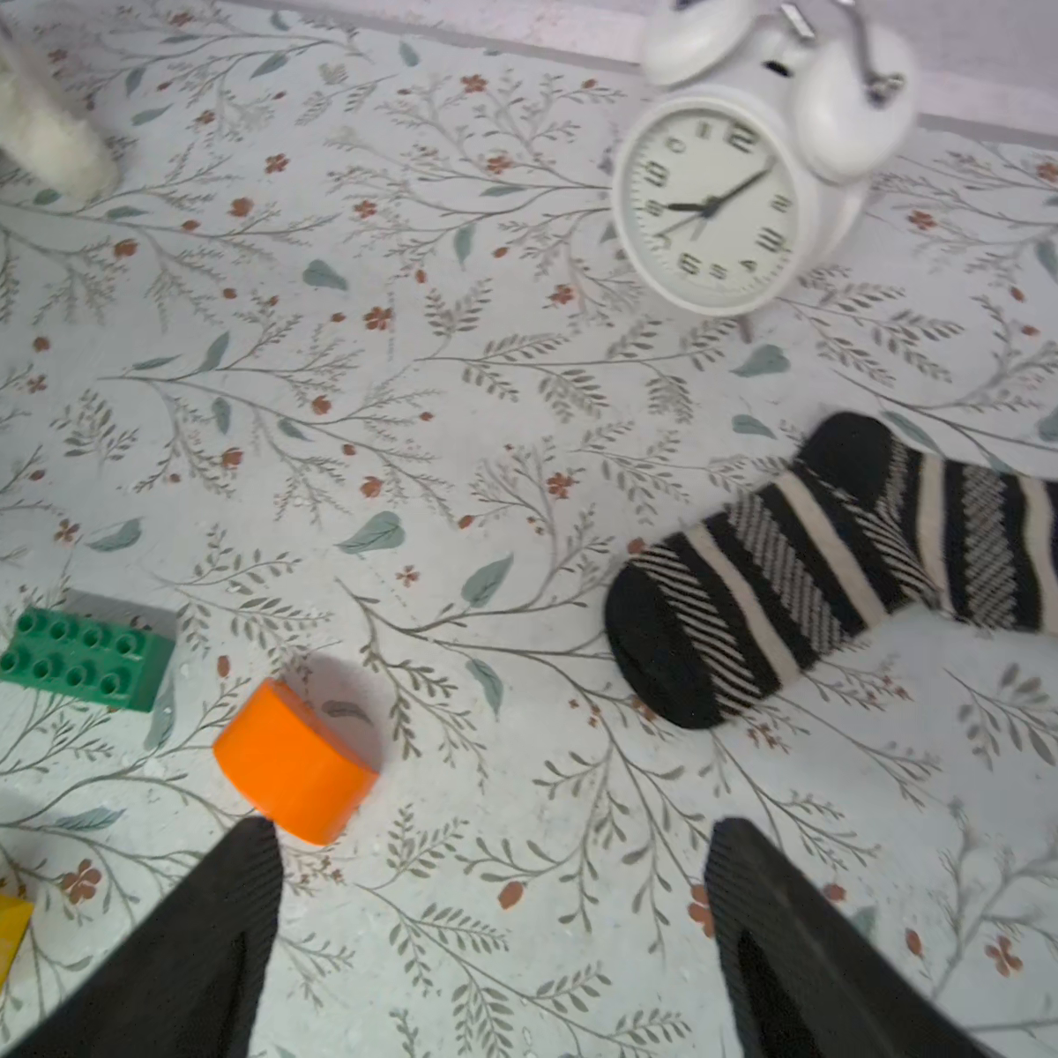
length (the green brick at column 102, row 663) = 0.07 m
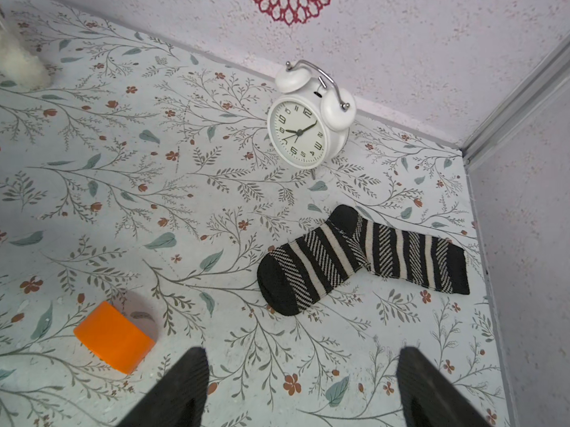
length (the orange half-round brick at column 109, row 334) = 0.06 m
